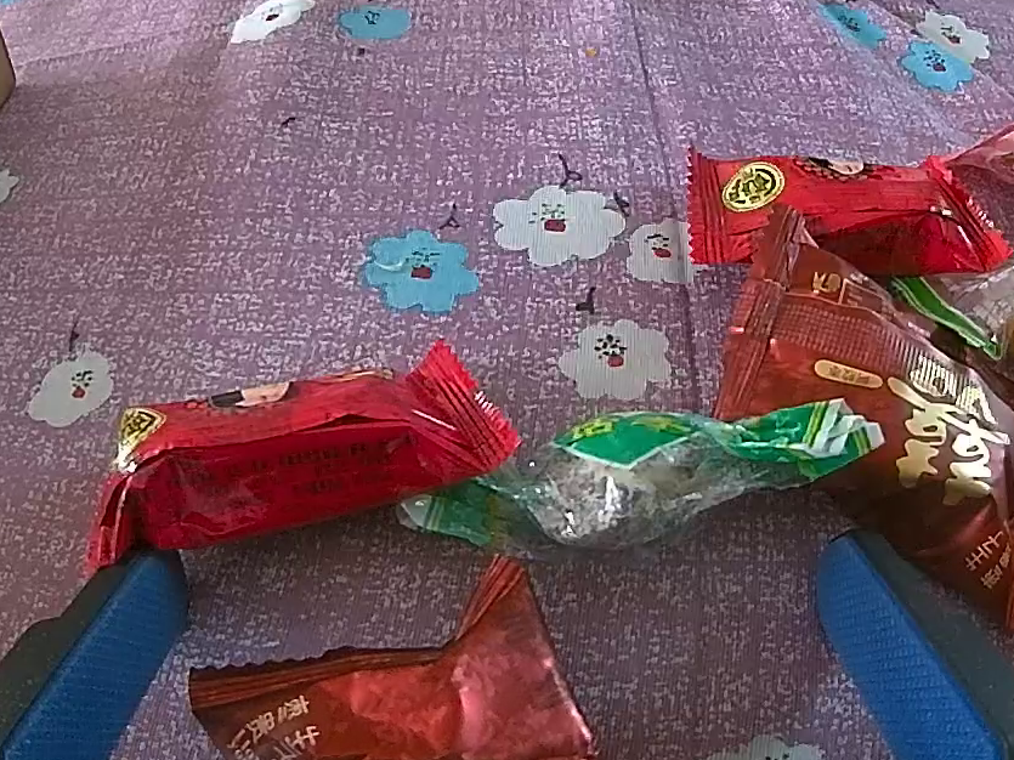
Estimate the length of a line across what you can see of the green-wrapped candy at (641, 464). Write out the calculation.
Physical size ≈ 2.0 cm
Edge pixels: (637, 411), (647, 541)
Size in pixels = √((647 - 637)² + (541 - 411)²) = 130 px
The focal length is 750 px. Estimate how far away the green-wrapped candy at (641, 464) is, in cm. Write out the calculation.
Distance = focal length · physical size / size in pixels = 750 · 2.0 / 130 = 11.5 cm
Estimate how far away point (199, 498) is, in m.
0.098
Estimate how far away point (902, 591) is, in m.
0.086
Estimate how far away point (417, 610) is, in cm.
10.8
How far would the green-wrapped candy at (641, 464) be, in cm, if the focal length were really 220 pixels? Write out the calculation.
Distance = focal length · physical size / size in pixels = 220 · 2.0 / 130 = 3.4 cm
